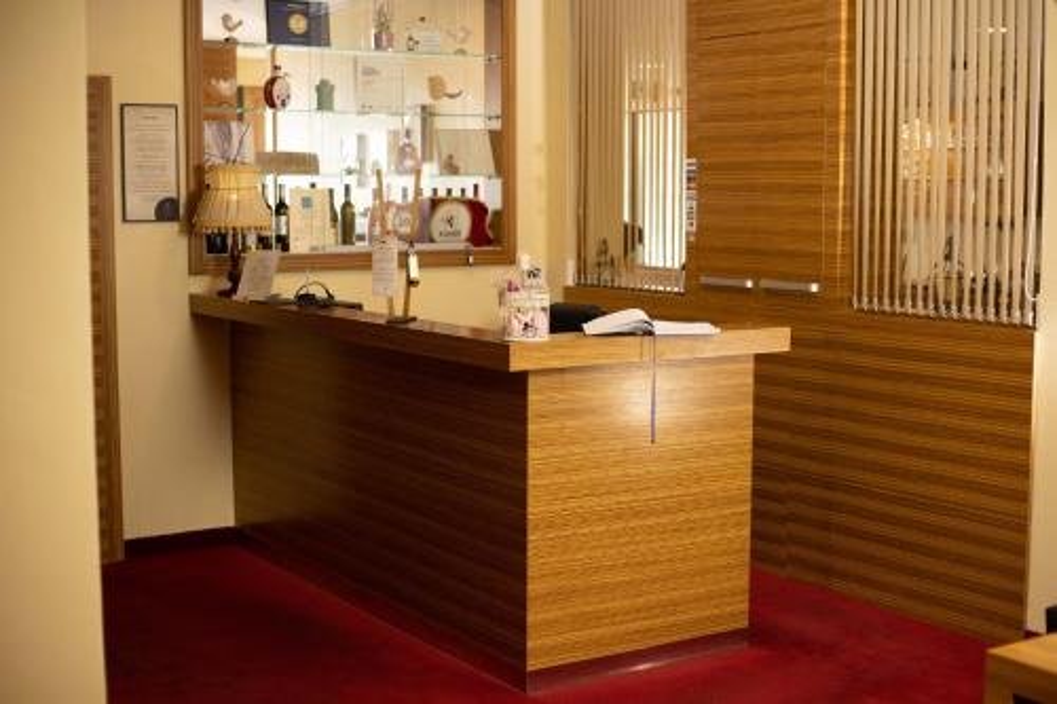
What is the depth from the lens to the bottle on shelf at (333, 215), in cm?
710.2
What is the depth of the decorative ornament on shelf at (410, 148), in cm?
730.9
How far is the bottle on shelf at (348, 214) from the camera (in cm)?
714.1
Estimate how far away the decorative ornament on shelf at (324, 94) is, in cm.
703.9
